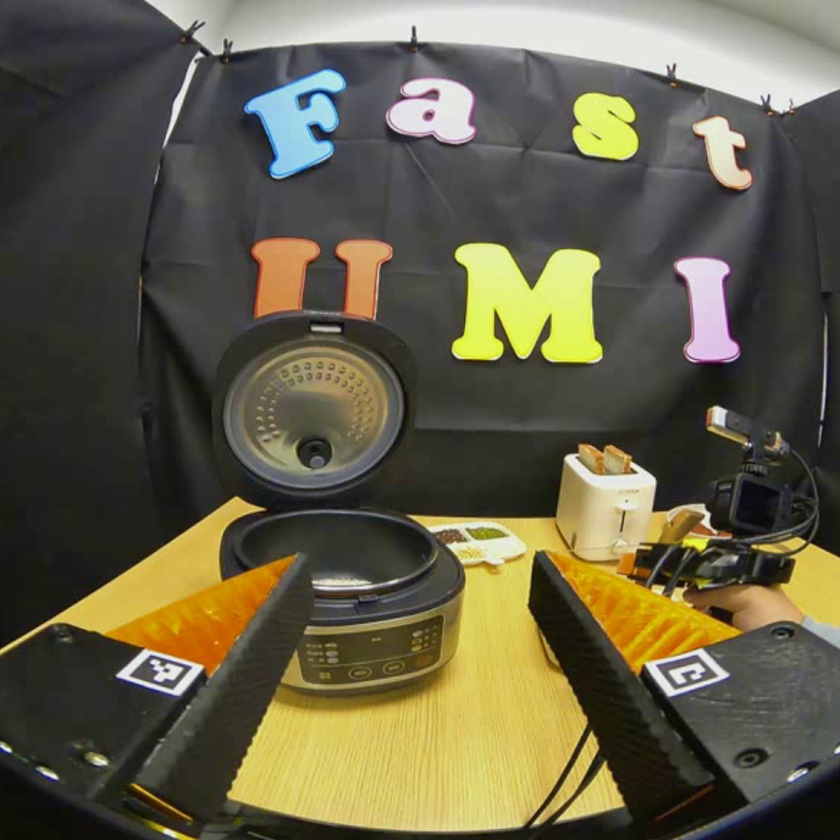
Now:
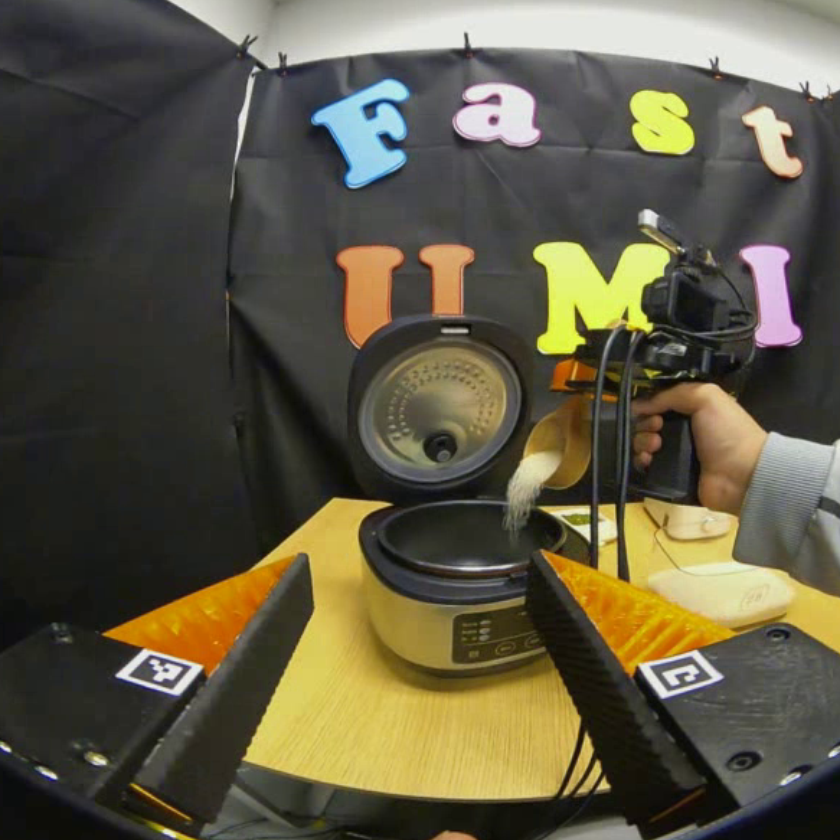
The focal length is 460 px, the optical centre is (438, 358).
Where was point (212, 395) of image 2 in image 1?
[119, 386]
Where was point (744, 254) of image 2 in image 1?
[679, 265]
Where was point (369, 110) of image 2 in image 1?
[303, 100]
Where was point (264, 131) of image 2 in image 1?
[197, 118]
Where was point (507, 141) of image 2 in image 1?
[440, 138]
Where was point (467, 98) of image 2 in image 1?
[405, 92]
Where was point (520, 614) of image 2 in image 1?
[373, 641]
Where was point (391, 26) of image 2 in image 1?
[344, 18]
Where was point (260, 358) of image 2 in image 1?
[169, 349]
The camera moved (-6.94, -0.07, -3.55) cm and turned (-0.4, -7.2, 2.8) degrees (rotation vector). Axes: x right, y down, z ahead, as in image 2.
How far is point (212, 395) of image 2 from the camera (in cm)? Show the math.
Match in image 1: (119, 386)
Lens distortion: too large to triangulate
Depth by eye ~ 92.1 cm
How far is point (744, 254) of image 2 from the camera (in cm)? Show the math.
Match in image 1: (679, 265)
Lens distortion: too large to triangulate
Depth by eye ~ 88.5 cm
